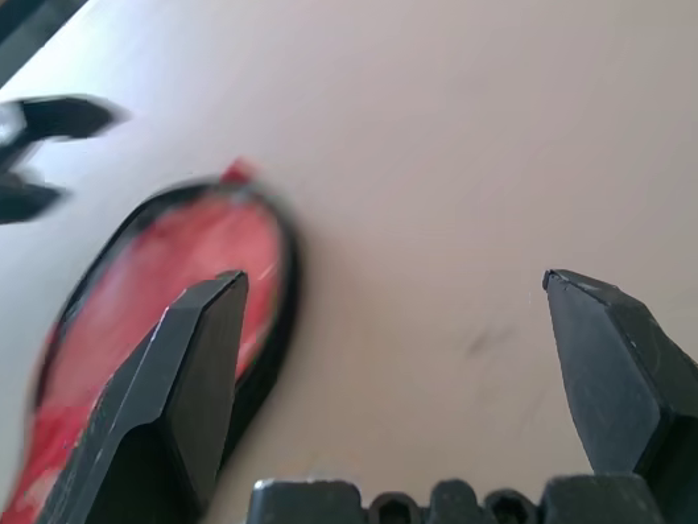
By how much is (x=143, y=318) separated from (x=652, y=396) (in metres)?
0.296

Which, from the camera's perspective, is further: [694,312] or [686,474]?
[694,312]

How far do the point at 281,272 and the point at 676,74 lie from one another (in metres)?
0.224

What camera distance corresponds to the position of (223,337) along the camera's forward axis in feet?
0.322

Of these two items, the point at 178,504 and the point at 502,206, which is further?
the point at 502,206

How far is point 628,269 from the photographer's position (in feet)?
0.697

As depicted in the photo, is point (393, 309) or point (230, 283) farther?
point (393, 309)

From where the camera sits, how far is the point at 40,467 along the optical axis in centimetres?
27.8

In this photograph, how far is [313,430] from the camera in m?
0.237

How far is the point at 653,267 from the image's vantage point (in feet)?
0.683

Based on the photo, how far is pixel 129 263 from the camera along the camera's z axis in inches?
13.80

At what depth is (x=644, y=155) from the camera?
0.780 feet

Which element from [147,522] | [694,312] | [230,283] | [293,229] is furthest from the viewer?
[293,229]

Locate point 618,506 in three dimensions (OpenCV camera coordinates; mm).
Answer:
(30, 28, 58)

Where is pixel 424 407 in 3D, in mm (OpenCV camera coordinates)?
(32, 61, 220)

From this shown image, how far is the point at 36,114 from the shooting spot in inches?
12.84

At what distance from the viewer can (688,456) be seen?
0.076m

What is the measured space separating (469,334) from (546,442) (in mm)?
55

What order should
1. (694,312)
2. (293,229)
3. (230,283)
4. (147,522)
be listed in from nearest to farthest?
(147,522) < (230,283) < (694,312) < (293,229)

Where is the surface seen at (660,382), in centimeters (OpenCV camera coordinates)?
(4.8, 1.9, 8.0)

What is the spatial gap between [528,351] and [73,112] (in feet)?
1.040

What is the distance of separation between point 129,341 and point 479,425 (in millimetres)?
212

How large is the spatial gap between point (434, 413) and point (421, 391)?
1.2cm
